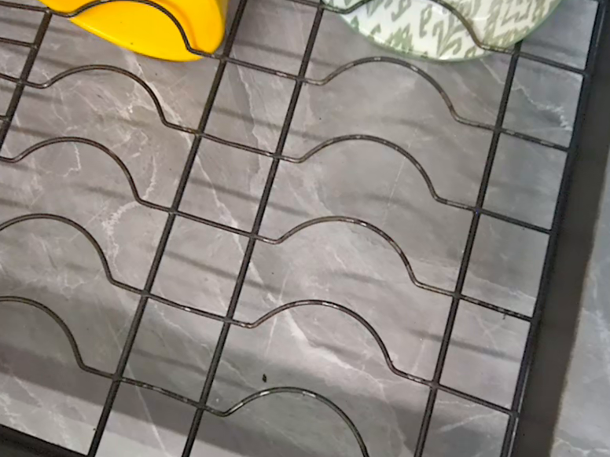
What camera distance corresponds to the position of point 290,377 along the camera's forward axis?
0.236m

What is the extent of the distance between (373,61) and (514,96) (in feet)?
0.228

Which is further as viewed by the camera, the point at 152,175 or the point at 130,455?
the point at 152,175

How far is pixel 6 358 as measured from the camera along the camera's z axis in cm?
26.1

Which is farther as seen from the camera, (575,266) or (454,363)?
(454,363)

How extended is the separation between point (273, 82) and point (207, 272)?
93 millimetres

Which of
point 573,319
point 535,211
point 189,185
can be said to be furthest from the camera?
point 189,185

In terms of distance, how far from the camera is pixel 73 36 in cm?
30.0

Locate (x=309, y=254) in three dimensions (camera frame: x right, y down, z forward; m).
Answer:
(0.003, 0.012, 0.248)

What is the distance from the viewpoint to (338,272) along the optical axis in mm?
244

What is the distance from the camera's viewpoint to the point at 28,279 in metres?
0.269

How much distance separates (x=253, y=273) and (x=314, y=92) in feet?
0.290

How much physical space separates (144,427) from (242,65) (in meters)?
0.159

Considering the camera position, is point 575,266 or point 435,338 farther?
point 435,338

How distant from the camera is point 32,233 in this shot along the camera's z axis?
275 mm

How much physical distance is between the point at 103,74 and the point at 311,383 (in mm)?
180

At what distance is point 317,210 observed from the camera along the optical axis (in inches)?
9.95

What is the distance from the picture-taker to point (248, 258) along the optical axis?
9.79 inches

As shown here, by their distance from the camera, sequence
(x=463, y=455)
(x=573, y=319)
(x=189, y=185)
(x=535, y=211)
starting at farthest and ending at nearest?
(x=189, y=185) → (x=535, y=211) → (x=463, y=455) → (x=573, y=319)

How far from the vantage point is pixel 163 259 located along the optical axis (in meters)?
0.260

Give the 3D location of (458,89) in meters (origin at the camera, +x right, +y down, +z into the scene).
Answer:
(0.075, -0.062, 0.257)

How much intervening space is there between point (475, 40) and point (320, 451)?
18.5 centimetres

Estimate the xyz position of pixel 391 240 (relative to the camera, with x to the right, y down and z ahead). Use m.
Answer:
(0.040, 0.006, 0.242)
